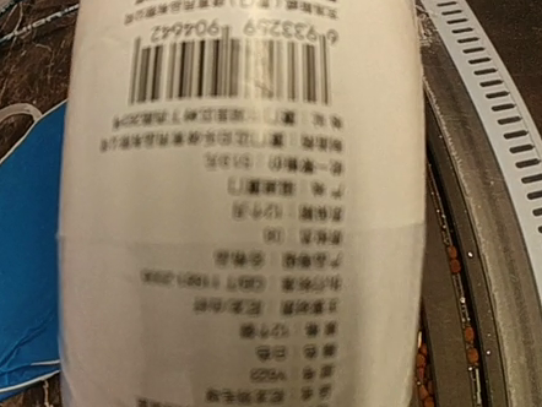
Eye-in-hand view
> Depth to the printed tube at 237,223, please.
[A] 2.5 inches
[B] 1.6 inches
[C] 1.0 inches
B
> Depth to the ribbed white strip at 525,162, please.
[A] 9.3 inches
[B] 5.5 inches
A
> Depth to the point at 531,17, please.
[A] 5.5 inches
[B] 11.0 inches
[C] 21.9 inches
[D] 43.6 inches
B
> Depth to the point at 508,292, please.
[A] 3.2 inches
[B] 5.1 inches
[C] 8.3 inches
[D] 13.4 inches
C
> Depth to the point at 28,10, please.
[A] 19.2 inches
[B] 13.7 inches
A
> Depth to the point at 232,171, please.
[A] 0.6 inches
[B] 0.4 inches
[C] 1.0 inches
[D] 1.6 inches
D
